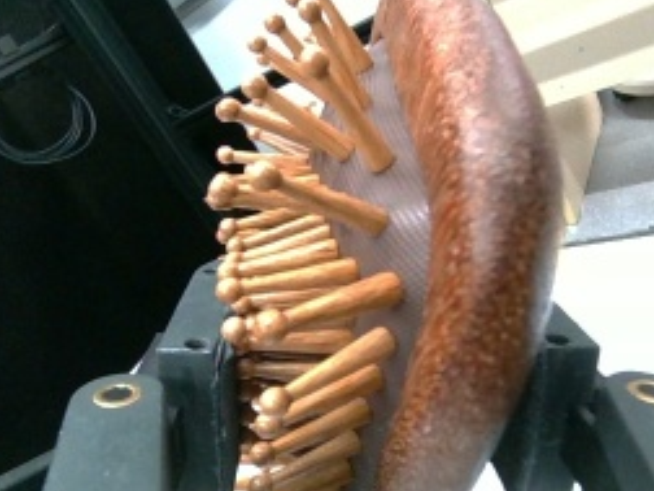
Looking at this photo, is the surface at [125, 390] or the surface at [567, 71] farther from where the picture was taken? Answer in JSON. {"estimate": "surface at [567, 71]"}
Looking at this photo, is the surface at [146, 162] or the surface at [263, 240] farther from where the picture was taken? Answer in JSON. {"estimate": "surface at [146, 162]"}
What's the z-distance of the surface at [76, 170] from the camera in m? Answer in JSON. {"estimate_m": 1.34}
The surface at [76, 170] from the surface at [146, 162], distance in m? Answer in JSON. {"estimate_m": 0.18}
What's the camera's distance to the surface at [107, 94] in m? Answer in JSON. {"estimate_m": 1.37}
